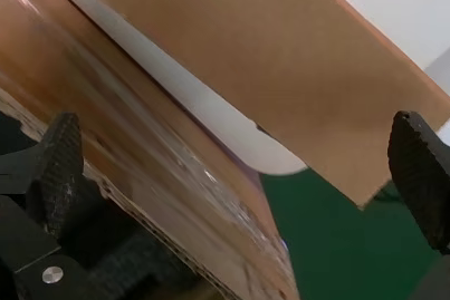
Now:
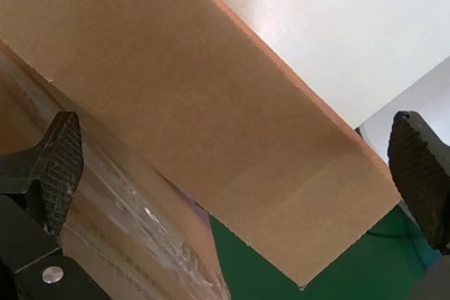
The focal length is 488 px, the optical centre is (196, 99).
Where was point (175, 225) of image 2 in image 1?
[232, 186]
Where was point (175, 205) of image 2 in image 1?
[230, 169]
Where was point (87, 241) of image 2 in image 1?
[154, 189]
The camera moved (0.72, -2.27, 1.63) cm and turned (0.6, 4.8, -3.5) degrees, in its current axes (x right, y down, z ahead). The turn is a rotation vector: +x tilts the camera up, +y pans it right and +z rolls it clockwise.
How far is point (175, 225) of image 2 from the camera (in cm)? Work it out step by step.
Same point in image 1: (232, 186)
Lens distortion: small
Without the rotation = (232, 186) rotated by (-0.6, -4.8, 3.5) degrees = (186, 192)
Parallax in y = 192 - 225 = -33 px
Pixels from centre = 192 - 99 = 93 px
Depth = (focal length · move down - pixels from centre · move ahead) / parallax = (488 · (-2.27) - 93 · 1.63) / (-33) = (-1107.76 - 151.59) / (-33) = -1259.35 / (-33) = 38.2 cm
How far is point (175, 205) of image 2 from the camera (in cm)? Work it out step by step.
Same point in image 1: (230, 169)
Lens distortion: small
Without the rotation = (230, 169) rotated by (-0.6, -4.8, 3.5) degrees = (185, 175)
Parallax in y = 175 - 205 = -30 px
Pixels from centre = 175 - 99 = 76 px
Depth = (focal length · move down - pixels from centre · move ahead) / parallax = (488 · (-2.27) - 76 · 1.63) / (-30) = (-1107.76 - 123.88) / (-30) = -1231.64 / (-30) = 41.1 cm
